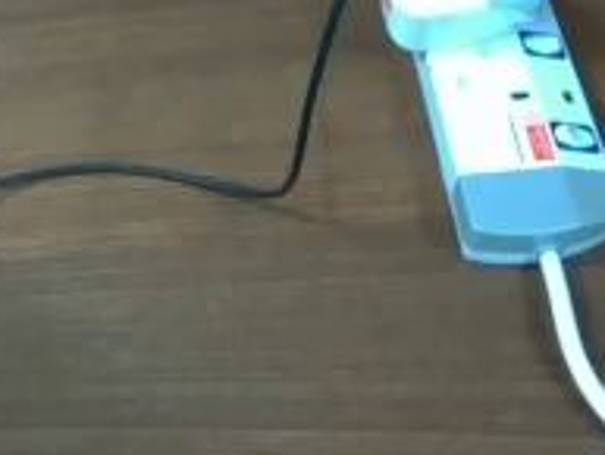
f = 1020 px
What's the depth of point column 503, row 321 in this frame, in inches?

17.7 inches.

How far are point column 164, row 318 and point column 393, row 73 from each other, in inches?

6.8 inches.

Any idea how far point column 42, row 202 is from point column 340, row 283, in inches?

5.7 inches.

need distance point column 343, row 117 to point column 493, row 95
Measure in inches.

2.8 inches.

